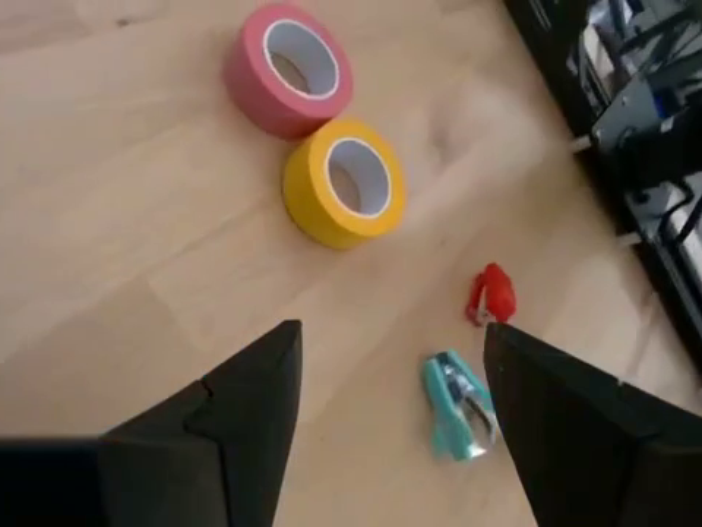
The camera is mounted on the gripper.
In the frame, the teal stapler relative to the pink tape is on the right.
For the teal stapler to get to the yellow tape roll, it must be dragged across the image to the left.
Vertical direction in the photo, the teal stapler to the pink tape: up.
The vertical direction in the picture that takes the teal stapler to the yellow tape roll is up.
